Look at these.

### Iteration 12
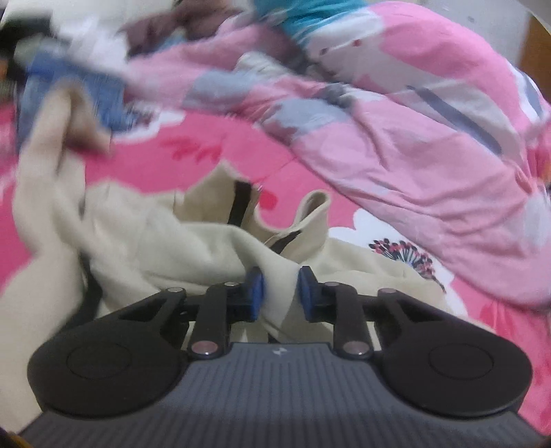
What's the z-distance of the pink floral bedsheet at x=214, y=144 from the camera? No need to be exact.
0.47 m.
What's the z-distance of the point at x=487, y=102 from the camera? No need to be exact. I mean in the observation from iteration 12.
0.37 m.

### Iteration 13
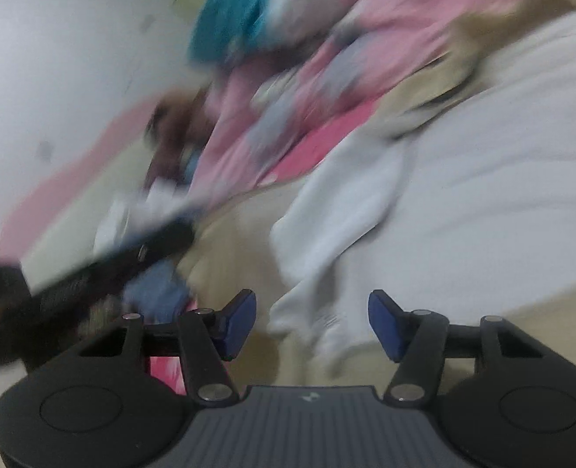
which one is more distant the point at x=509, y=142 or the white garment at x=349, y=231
The white garment at x=349, y=231.
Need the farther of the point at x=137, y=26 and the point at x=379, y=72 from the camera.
The point at x=137, y=26.
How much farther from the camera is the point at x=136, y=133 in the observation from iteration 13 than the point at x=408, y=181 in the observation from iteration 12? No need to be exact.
1.02 m.
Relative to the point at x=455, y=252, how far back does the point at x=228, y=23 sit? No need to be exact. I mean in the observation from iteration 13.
0.59 m.

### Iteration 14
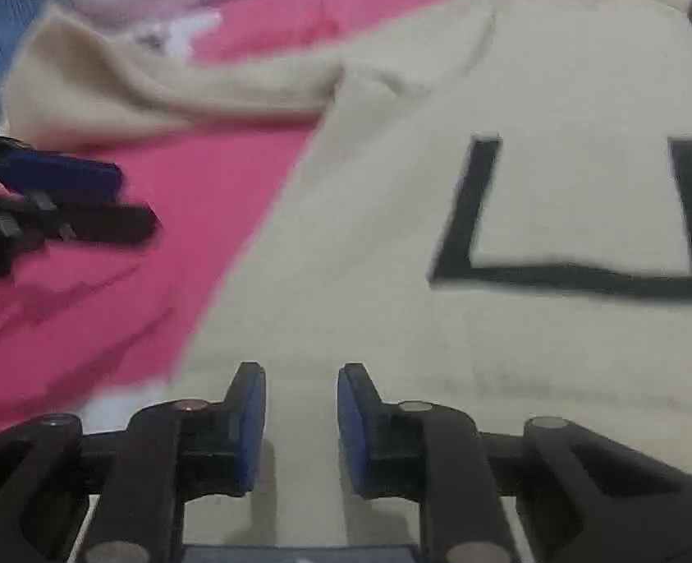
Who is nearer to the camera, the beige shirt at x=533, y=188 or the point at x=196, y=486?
The point at x=196, y=486.
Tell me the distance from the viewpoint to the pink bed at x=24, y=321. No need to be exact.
0.28 m.
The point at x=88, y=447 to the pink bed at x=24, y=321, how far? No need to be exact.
0.22 m.
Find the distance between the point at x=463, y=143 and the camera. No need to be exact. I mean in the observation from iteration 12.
0.38 m.
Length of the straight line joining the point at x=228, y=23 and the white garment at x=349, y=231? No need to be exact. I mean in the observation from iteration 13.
0.81 m.

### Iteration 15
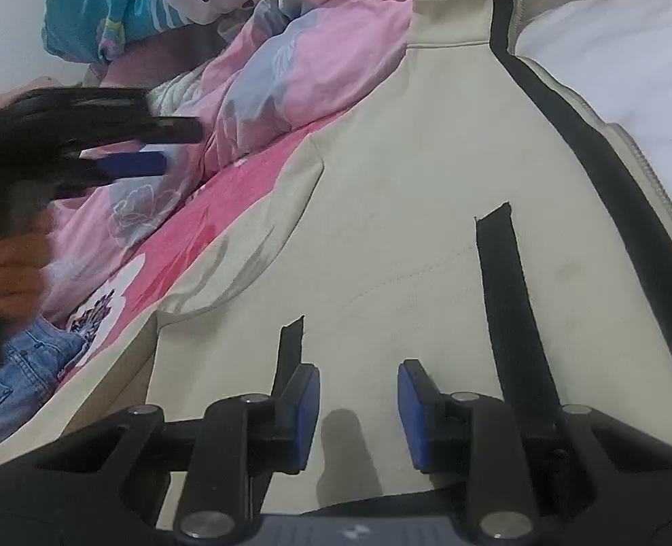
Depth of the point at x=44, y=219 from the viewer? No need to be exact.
0.25 m.

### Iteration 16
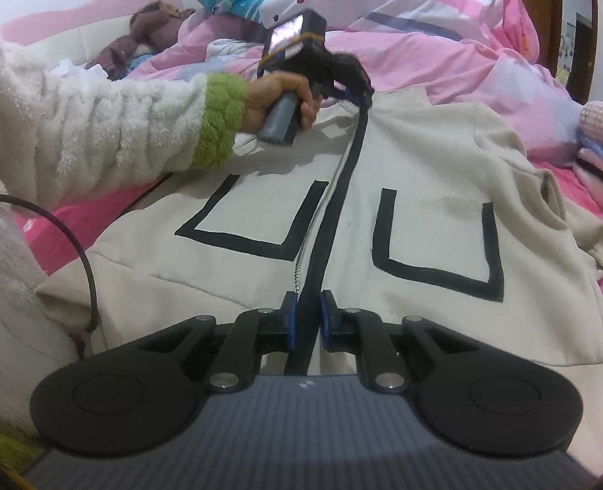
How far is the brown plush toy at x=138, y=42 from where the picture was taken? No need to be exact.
0.86 m.
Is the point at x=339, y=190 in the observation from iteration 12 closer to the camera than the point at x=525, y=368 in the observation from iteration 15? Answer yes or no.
No.

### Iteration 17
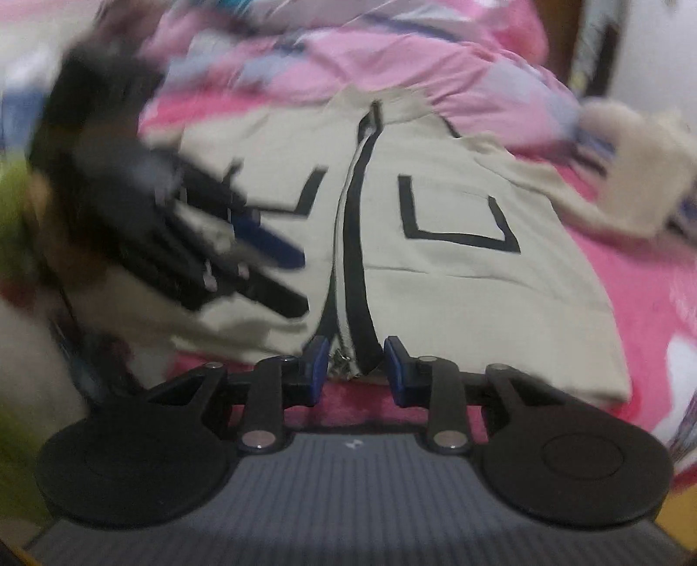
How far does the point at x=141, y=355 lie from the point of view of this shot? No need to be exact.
0.18 m.
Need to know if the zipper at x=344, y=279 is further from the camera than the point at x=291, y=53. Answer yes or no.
No.
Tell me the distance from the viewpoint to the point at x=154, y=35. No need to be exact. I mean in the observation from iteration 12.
0.76 m.
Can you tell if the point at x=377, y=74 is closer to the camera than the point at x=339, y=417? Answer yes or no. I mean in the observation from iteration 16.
No.
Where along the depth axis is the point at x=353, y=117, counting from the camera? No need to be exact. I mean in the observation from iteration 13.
0.58 m.
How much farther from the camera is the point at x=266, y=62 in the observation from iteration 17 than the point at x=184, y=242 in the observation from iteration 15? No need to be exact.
0.09 m.
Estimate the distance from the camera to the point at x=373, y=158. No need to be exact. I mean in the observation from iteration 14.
0.31 m.
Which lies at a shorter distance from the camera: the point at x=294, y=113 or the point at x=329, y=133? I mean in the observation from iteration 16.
The point at x=294, y=113.
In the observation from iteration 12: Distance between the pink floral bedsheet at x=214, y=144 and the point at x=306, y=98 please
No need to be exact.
0.28 m.
